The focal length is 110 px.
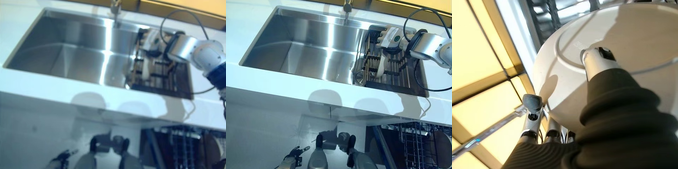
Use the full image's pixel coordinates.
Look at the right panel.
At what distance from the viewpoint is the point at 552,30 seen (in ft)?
1.089

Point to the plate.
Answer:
(635, 38)

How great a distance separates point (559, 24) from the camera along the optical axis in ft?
1.084
